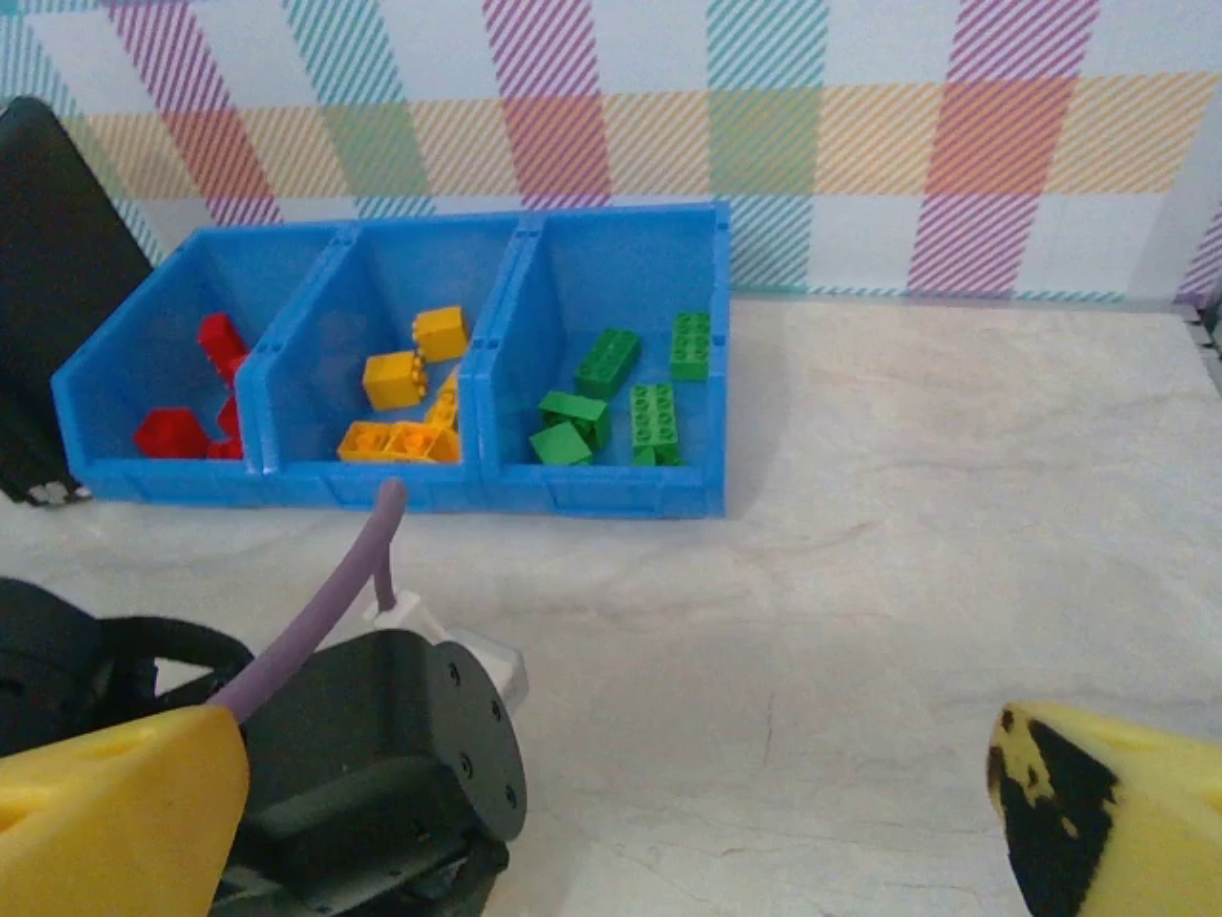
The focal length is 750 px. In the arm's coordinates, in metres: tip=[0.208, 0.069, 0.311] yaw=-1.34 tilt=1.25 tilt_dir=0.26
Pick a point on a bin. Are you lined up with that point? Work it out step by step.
Bin: pixel (573, 490)
Spot straight below the gripper: below the picture
Offset right in the picture: about -0.044 m
Offset up in the picture: about 0.284 m
Picture right, in the arm's axes = (cos(yaw), sin(yaw)) = (cos(-1.34), sin(-1.34)) = (0.229, -0.973)
Picture up, in the arm's axes = (-sin(yaw), cos(yaw)) = (0.973, 0.229)
Move = offset right * picture right + offset up * picture up = -0.044 * (0.229, -0.973) + 0.284 * (0.973, 0.229) = (0.266, 0.108) m
Target = tip + move = (0.208, 0.069) + (0.266, 0.108) = (0.474, 0.177) m
Length of the move = sqrt(0.266^2 + 0.108^2) = 0.287 m
Lined up (within 0.02 m)? 0.287 >= 0.02, so no
